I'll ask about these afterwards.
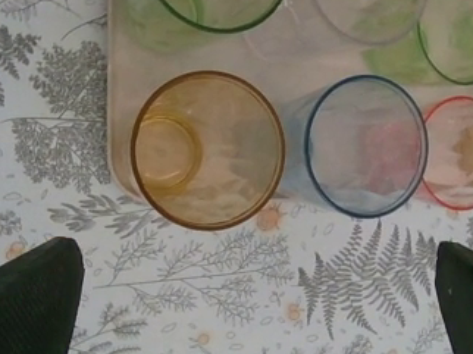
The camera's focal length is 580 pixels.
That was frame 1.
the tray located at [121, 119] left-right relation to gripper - left
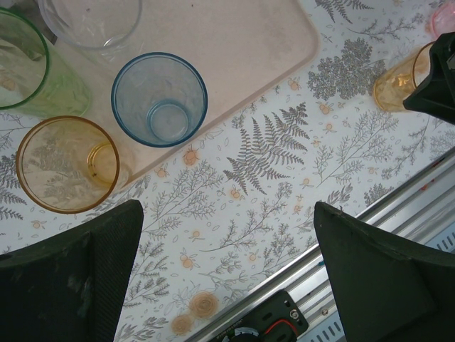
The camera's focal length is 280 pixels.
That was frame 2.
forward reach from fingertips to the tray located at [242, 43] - 31.0cm
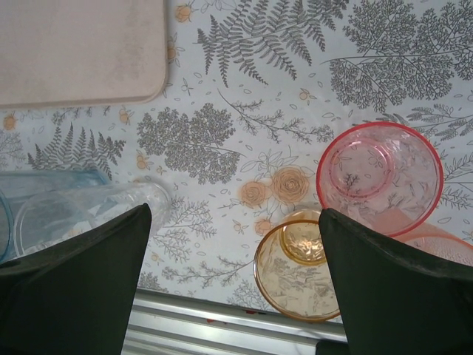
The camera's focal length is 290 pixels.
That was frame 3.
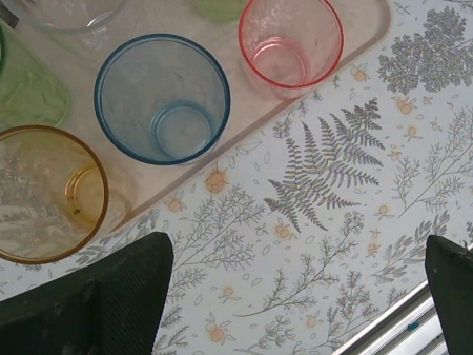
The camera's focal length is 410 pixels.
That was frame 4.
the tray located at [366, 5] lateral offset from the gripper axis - 7.0cm right
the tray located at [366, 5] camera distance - 42.7cm
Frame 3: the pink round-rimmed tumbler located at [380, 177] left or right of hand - right
